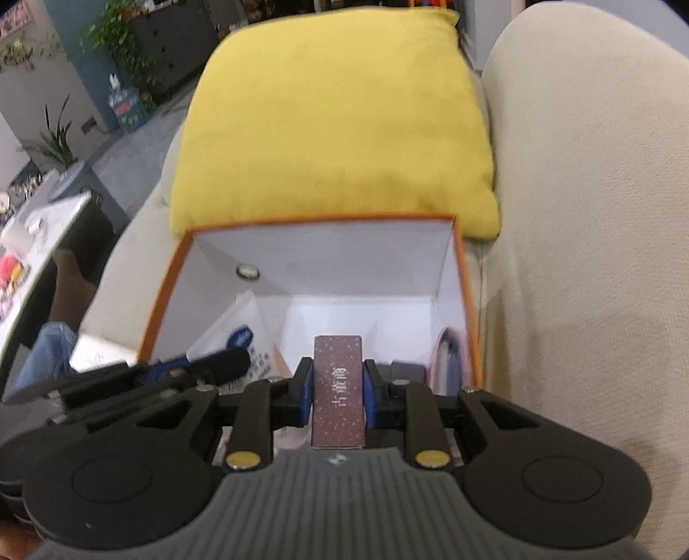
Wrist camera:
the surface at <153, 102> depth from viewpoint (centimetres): 203.6
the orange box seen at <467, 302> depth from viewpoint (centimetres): 17.7
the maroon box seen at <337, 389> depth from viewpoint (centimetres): 12.5
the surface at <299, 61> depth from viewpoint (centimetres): 32.7
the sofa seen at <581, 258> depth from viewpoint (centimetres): 16.1
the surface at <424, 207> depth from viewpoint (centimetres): 30.0
